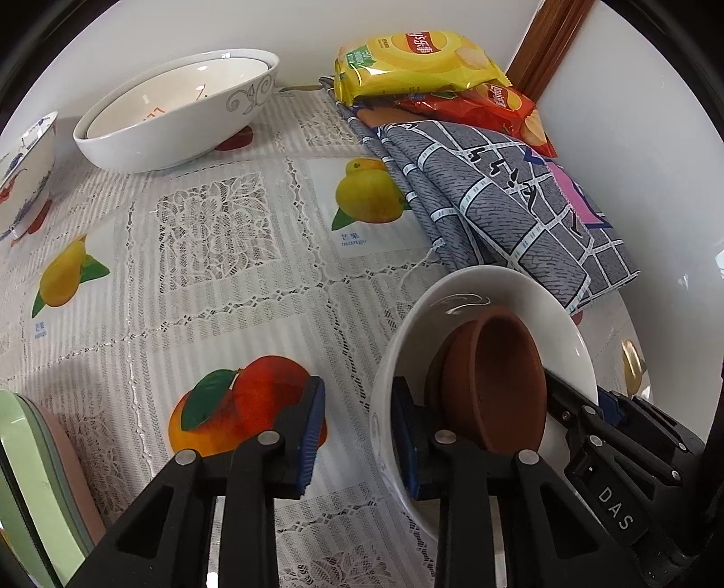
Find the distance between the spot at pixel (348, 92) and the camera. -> From where the picture was taken, the spot at pixel (348, 92) is about 0.216 m away.
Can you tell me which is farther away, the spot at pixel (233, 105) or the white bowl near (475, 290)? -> Of the pair the spot at pixel (233, 105) and the white bowl near (475, 290), the one farther out is the spot at pixel (233, 105).
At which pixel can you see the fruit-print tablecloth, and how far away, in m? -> (217, 226), 0.158 m
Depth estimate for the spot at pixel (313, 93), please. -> The z-distance from the camera to the spot at pixel (313, 93) is 0.256 m.
